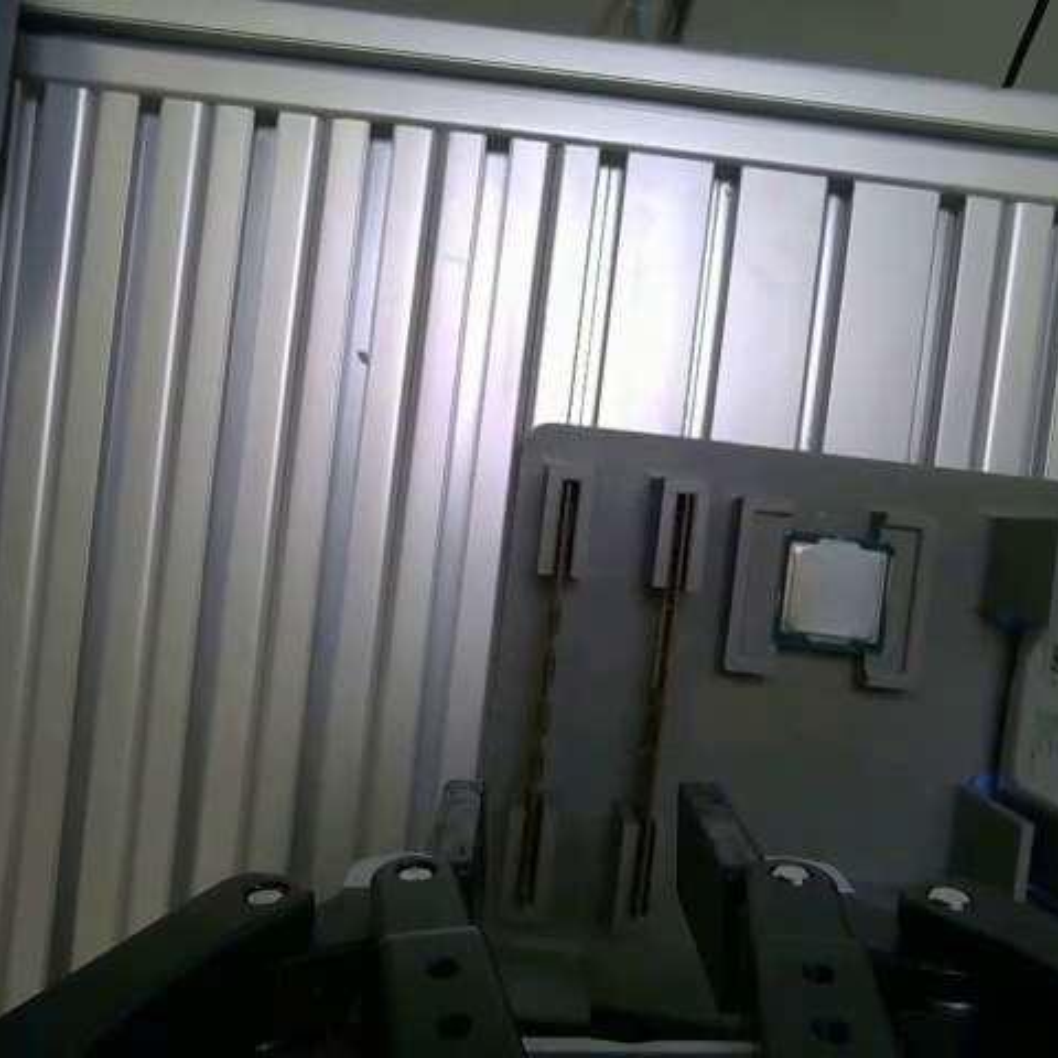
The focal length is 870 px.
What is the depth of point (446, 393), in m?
0.30
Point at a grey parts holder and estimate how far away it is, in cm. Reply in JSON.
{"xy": [644, 673], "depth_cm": 29.2}
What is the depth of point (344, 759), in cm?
29.8
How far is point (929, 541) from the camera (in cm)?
28.1
